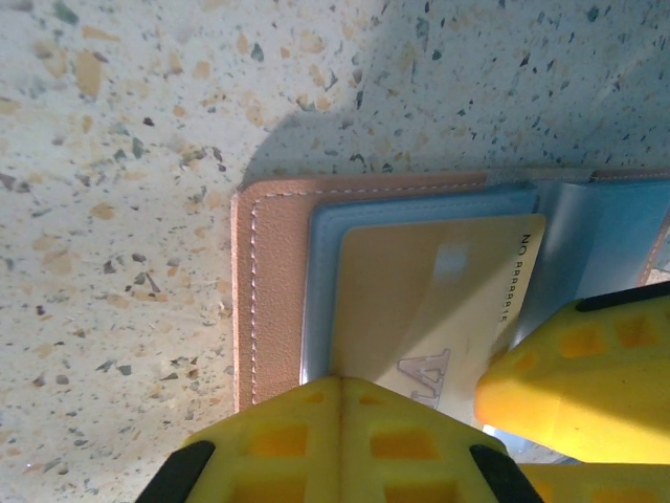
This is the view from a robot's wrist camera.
planar end effector move to the pale gold credit card at (431, 293) ... Right 2.1 cm and up 2.2 cm
forward TCP travel left to the pale gold credit card at (431, 293) ... 1.1 cm
